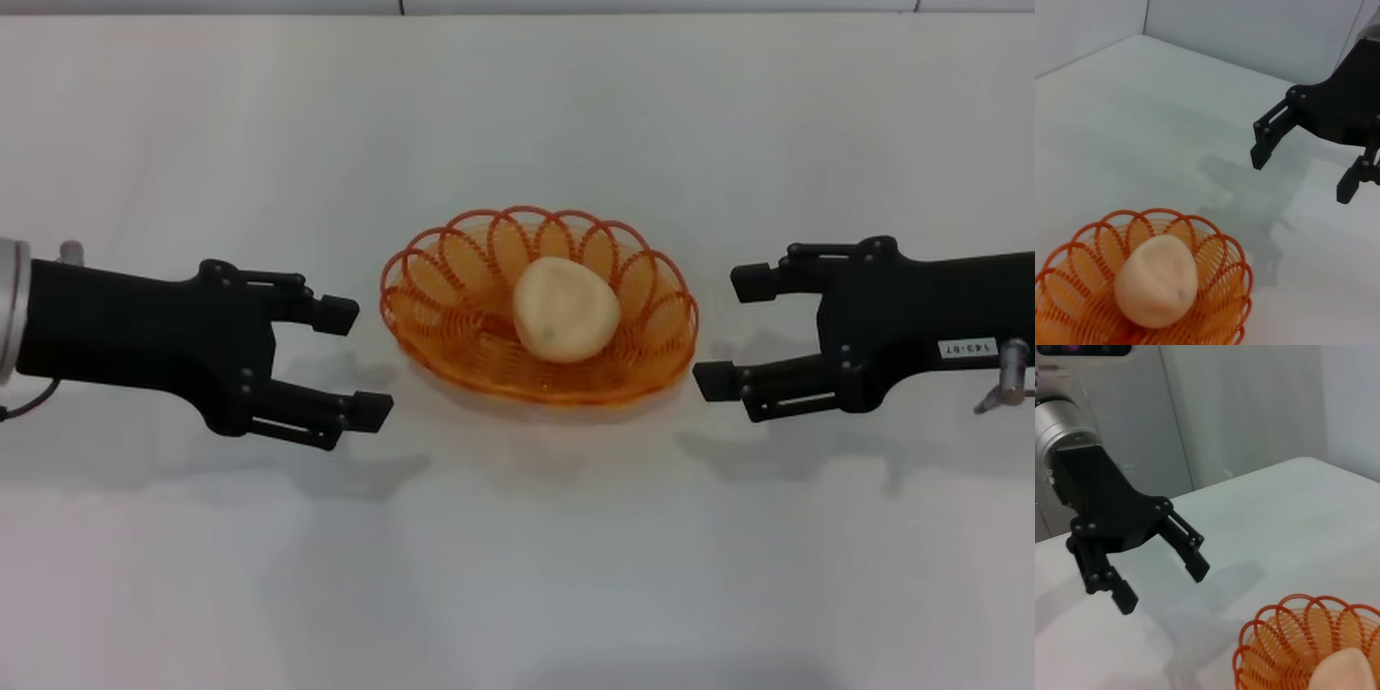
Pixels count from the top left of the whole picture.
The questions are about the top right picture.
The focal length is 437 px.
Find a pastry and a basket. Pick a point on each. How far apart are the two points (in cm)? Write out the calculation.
Pastry: at (1156, 282), depth ≈ 28.0 cm
Basket: at (1076, 287), depth ≈ 31.2 cm
Gap in the image plane ≈ 5.9 cm
Depth gap = 31.2 - 28.0 = 3.2 cm
Total distance = sqrt(gap in the image plane^2 + depth gap^2) = sqrt(5.9^2 + 3.2^2) = 6.7 cm
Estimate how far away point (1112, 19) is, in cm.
77.6
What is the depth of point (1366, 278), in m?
0.427
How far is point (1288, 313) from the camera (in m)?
0.369
